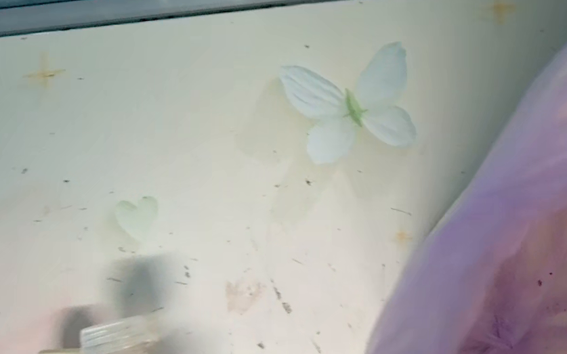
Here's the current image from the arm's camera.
The distance from the camera to the spot at <176, 263> is 15.0 inches.
The estimated depth of the spot at <467, 32> from the camera is 14.5 inches.
In camera coordinates, the spot at <232, 215> has a depth of 14.9 inches.
Comparing how far the spot at <58, 76> and the spot at <296, 291> are from the camera, the nearer is the spot at <296, 291>.
The Euclidean distance from the spot at <66, 268> to the spot at <296, 291> measures 7.1 inches.
The spot at <240, 22> sits 15.9 inches from the camera.
